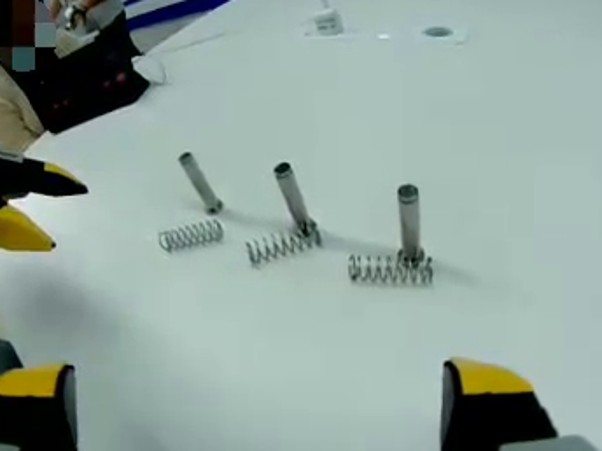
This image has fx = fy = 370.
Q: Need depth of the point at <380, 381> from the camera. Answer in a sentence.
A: The camera is separated from the point at <380, 381> by 17.9 centimeters.
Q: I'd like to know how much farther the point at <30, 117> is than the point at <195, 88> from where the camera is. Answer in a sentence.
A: Behind the point at <195, 88>, at a greater camera distance, sits the point at <30, 117>, by 23.8 centimeters.
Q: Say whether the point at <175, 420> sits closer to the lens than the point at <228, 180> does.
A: Yes
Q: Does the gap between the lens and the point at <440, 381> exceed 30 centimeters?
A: No
